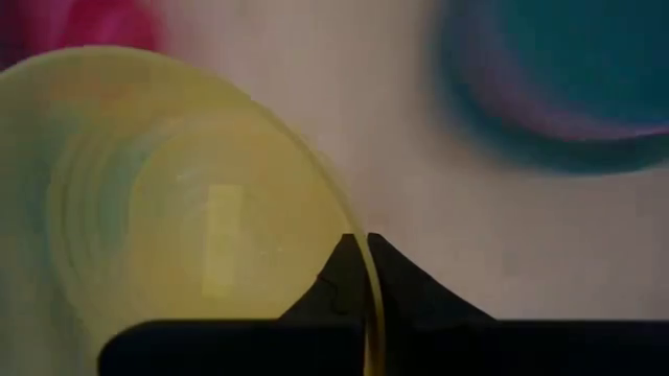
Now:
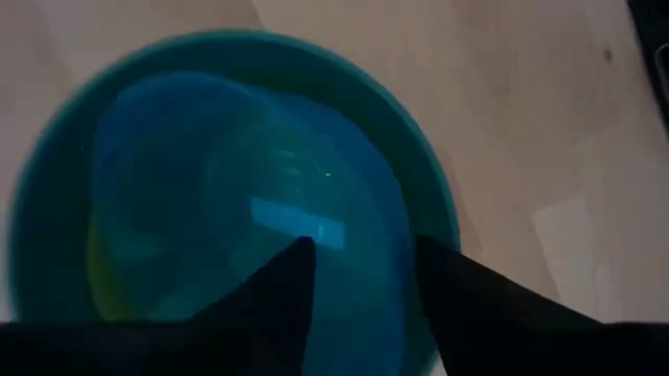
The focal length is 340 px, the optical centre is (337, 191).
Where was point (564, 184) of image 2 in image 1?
out of view
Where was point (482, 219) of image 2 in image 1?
out of view
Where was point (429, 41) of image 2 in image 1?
out of view
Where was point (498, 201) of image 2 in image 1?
out of view
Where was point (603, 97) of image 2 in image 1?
out of view
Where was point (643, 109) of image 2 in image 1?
out of view
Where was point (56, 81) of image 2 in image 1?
out of view
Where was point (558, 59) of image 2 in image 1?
out of view
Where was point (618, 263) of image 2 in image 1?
out of view
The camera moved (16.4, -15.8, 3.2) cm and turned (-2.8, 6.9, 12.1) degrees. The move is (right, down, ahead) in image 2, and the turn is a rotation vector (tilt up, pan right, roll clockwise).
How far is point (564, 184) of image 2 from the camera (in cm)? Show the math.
Same point in image 1: out of view, so can't triangulate
Depth by eye ≈ 24.3 cm
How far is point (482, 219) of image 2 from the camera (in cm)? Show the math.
Same point in image 1: out of view, so can't triangulate
Depth by eye ≈ 24.2 cm
